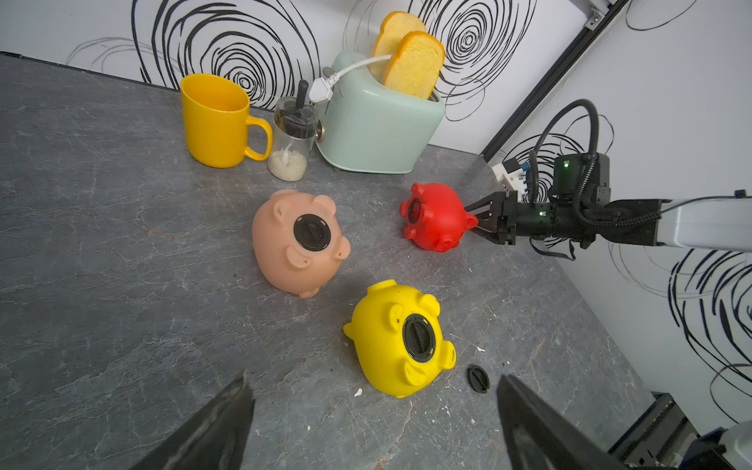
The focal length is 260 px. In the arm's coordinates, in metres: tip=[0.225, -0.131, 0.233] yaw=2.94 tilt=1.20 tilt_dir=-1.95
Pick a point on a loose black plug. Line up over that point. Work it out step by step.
Loose black plug: at (478, 378)
Going straight down, the gripper lands at: (275, 440)
Gap right in the picture ≈ 0.274 m
Gap up in the picture ≈ 0.075 m
Picture right, in the arm's axes = (cos(yaw), sin(yaw)) = (cos(2.94), sin(2.94)) = (-0.980, 0.200)
Picture up, in the arm's axes = (-sin(yaw), cos(yaw)) = (-0.200, -0.980)
Move = gap right * picture right + gap up * picture up = 0.274 * (-0.980, 0.200) + 0.075 * (-0.200, -0.980) = (-0.284, -0.019) m
New position = tip + move = (0.225, -0.131) + (-0.284, -0.019) = (-0.059, -0.150) m
Distance to move = sqrt((-0.284)^2 + (-0.019)^2) = 0.285 m
Lined up before moving (within 0.02 m)? 0.285 >= 0.02, so no
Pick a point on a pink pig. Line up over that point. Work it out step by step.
Pink pig: at (299, 242)
Going straight down, the gripper lands at: (275, 440)
Gap right in the picture ≈ -0.023 m, ignoring height (the point only appears right of the landing spot because of the viewpoint)
Gap up in the picture ≈ 0.157 m
Picture right, in the arm's axes = (cos(yaw), sin(yaw)) = (cos(2.94), sin(2.94)) = (-0.980, 0.200)
Picture up, in the arm's axes = (-sin(yaw), cos(yaw)) = (-0.200, -0.980)
Move = gap right * picture right + gap up * picture up = -0.023 * (-0.980, 0.200) + 0.157 * (-0.200, -0.980) = (-0.009, -0.158) m
New position = tip + move = (0.225, -0.131) + (-0.009, -0.158) = (0.216, -0.289) m
Distance to move = sqrt((-0.009)^2 + (-0.158)^2) = 0.158 m
Lined up before moving (within 0.02 m)? 0.158 >= 0.02, so no
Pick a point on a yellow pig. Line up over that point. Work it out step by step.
Yellow pig: at (401, 338)
Going straight down, the gripper lands at: (275, 440)
Gap right in the picture ≈ 0.094 m
Gap up in the picture ≈ 0.074 m
Picture right, in the arm's axes = (cos(yaw), sin(yaw)) = (cos(2.94), sin(2.94)) = (-0.980, 0.200)
Picture up, in the arm's axes = (-sin(yaw), cos(yaw)) = (-0.200, -0.980)
Move = gap right * picture right + gap up * picture up = 0.094 * (-0.980, 0.200) + 0.074 * (-0.200, -0.980) = (-0.107, -0.054) m
New position = tip + move = (0.225, -0.131) + (-0.107, -0.054) = (0.118, -0.185) m
Distance to move = sqrt((-0.107)^2 + (-0.054)^2) = 0.120 m
Lined up before moving (within 0.02 m)? 0.120 >= 0.02, so no
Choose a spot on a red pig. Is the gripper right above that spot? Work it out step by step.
Red pig: at (435, 216)
Going straight down, the gripper lands at: (275, 440)
Gap right in the picture ≈ 0.184 m
Gap up in the picture ≈ 0.284 m
Picture right, in the arm's axes = (cos(yaw), sin(yaw)) = (cos(2.94), sin(2.94)) = (-0.980, 0.200)
Picture up, in the arm's axes = (-sin(yaw), cos(yaw)) = (-0.200, -0.980)
Move = gap right * picture right + gap up * picture up = 0.184 * (-0.980, 0.200) + 0.284 * (-0.200, -0.980) = (-0.237, -0.242) m
New position = tip + move = (0.225, -0.131) + (-0.237, -0.242) = (-0.012, -0.373) m
Distance to move = sqrt((-0.237)^2 + (-0.242)^2) = 0.339 m
Lined up (within 0.02 m)? 0.339 >= 0.02, so no
